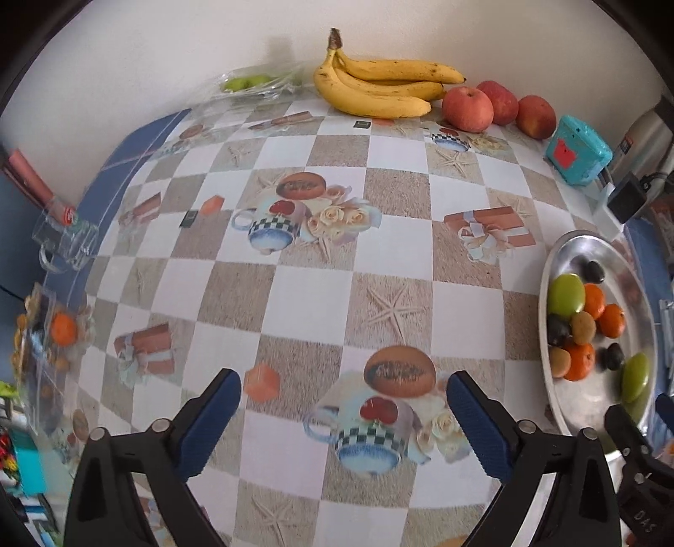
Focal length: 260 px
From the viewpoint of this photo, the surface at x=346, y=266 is 21 cm away.
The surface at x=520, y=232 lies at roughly 21 cm from the camera.
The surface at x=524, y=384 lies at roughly 17 cm from the camera.
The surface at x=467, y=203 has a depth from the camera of 23 cm.
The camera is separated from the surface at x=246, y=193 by 25 cm.
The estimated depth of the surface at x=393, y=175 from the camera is 24 cm.
